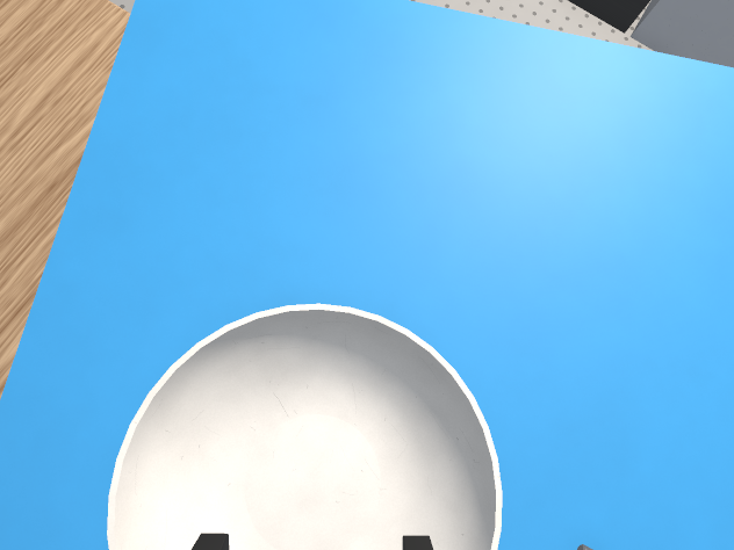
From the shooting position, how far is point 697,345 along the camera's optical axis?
0.326 m

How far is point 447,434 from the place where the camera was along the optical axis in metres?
0.279

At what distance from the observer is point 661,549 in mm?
294

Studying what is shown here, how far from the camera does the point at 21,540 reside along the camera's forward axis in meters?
0.271

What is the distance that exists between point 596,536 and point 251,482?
7.47 inches

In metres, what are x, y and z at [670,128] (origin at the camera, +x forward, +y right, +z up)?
(0.365, 0.208, 0.101)

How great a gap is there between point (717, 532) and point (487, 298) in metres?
0.182

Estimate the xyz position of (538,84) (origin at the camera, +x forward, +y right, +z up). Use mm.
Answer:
(365, 117, 130)

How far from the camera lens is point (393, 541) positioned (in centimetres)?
27.9

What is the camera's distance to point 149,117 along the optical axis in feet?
1.100

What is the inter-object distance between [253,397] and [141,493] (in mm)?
68

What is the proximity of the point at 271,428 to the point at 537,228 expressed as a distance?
0.657ft

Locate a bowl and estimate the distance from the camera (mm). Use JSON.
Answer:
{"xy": [308, 443], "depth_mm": 290}

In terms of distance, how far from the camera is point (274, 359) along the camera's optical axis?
287mm

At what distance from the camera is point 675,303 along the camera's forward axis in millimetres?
332
